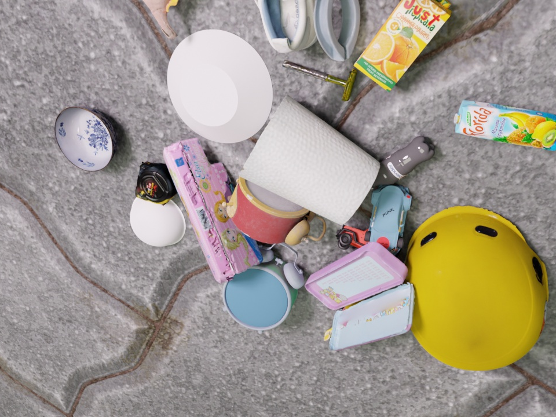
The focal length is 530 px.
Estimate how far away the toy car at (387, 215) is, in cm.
77.3
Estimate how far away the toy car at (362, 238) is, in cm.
81.8
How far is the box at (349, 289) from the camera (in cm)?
82.1
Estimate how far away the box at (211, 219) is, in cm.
84.8
